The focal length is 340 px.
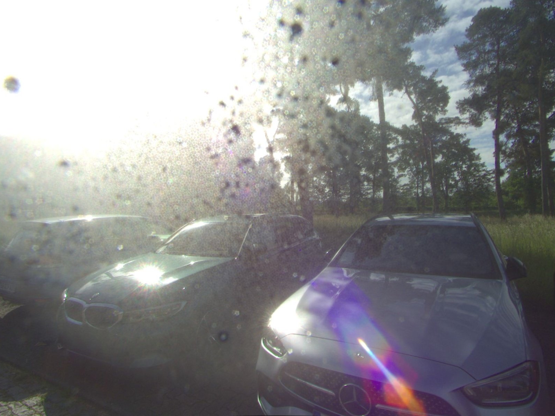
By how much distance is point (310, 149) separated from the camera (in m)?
10.1

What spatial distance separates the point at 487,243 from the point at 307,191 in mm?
11262

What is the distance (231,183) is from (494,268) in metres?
23.4

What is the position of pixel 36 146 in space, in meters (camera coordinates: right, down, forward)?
(-13.51, -3.33, 18.99)

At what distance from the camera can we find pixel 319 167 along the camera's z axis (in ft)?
42.7

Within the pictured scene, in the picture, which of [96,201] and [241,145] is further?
[96,201]

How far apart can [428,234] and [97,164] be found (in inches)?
1192

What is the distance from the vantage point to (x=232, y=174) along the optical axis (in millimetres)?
25292

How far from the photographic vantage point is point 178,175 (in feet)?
80.2

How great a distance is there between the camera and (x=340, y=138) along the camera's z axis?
11.4 metres

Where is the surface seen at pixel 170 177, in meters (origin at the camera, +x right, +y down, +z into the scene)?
(-8.13, -2.20, 25.67)

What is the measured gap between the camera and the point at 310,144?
1015 cm

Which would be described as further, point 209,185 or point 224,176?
point 224,176

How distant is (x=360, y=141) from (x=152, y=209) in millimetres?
58605

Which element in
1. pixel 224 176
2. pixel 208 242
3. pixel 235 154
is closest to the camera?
pixel 208 242

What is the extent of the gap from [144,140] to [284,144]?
17.7 meters

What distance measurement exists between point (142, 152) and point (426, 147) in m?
33.2

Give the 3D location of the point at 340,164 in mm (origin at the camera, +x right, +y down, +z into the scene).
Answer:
(8885, -5900, 48176)

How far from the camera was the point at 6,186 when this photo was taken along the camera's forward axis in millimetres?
63089

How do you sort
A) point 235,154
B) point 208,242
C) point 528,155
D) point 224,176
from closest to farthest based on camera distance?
point 208,242 → point 235,154 → point 224,176 → point 528,155

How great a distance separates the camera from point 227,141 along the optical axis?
9060 millimetres

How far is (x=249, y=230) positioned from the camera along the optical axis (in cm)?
455

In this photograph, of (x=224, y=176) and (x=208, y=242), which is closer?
(x=208, y=242)
